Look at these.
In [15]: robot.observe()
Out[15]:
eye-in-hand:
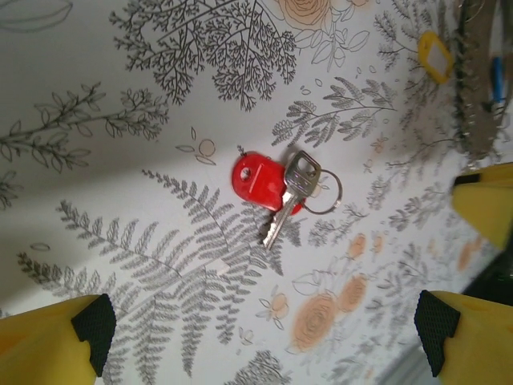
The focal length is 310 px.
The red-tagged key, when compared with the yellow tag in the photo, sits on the left.
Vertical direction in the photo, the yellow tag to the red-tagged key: down.
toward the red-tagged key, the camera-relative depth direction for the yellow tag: closer
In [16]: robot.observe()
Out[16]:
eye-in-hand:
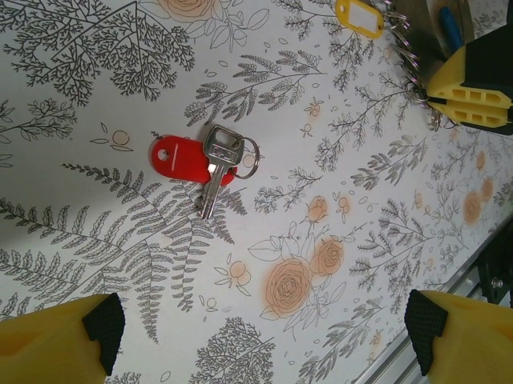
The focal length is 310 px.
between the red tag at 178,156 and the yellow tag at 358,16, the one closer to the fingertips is the red tag.
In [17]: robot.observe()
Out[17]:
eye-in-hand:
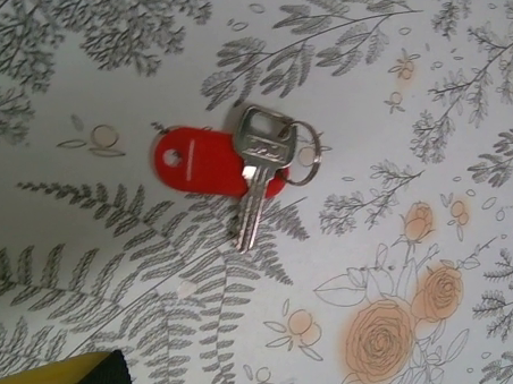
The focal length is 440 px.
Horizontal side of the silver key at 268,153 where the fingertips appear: right
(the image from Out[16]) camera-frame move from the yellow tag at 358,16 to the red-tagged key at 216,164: 3.9 in to the left, 4.7 in down and 2.4 in back
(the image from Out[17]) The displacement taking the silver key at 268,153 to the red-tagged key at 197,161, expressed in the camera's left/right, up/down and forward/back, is 0.9 in to the left, 0.2 in down and 0.4 in back.
